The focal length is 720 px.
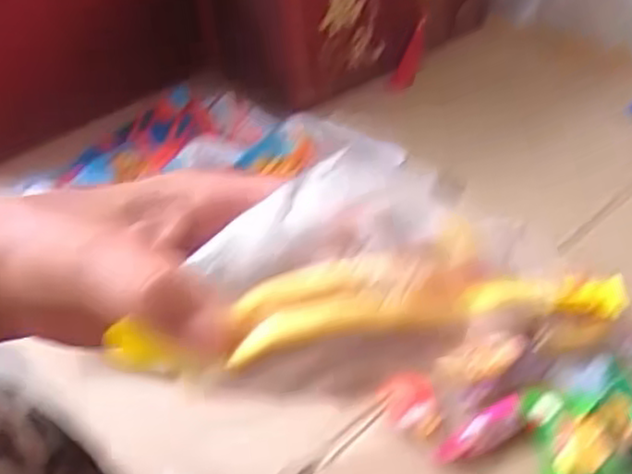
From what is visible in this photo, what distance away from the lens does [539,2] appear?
0.760 meters

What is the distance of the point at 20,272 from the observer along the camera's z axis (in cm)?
23.7

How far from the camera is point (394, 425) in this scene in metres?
0.374

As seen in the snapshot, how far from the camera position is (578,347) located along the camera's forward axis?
40.0 cm

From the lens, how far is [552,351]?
0.397m

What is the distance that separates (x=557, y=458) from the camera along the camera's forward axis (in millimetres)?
340

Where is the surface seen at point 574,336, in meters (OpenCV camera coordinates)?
(0.137, 0.052, 0.399)

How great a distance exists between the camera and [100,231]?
0.225 metres

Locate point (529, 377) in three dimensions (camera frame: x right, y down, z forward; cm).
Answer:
(11.1, 7.3, 39.2)

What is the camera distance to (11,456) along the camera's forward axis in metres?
0.387

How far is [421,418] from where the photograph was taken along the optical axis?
0.371 meters

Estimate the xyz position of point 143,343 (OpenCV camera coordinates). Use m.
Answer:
(-0.053, 0.032, 0.219)
